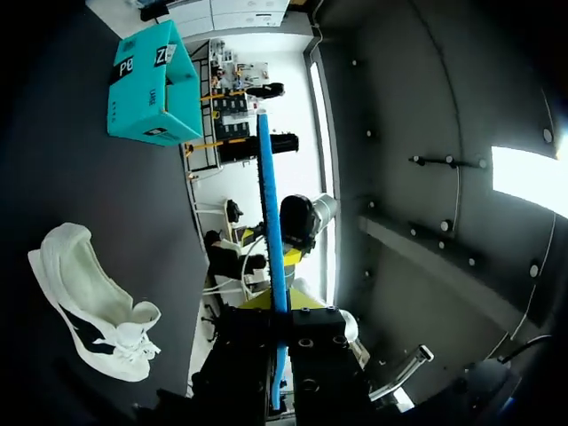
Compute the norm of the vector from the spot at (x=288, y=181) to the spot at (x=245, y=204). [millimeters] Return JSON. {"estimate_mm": 871}
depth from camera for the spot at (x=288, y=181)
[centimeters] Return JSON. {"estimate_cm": 330.7}
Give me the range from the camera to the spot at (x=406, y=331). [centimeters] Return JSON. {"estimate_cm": 235.6}
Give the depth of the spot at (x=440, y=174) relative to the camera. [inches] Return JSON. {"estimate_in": 64.8}
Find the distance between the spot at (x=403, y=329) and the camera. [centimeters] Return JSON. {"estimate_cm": 244.0}
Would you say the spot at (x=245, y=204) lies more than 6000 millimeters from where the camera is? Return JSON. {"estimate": false}
